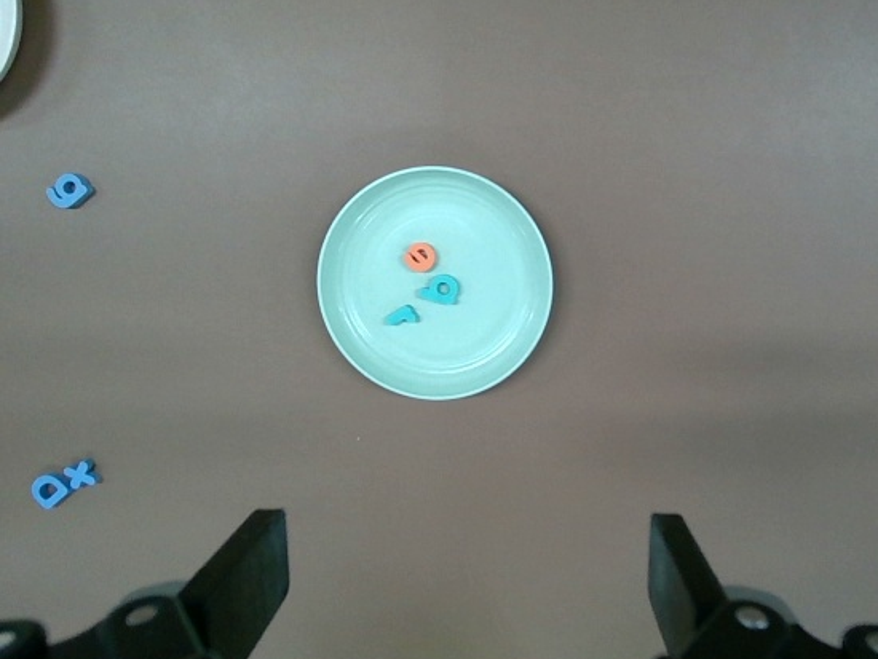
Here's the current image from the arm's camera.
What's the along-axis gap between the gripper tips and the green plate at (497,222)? 37.6 cm
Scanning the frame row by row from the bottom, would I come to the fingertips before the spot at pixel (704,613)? no
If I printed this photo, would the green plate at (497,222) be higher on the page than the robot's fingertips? yes
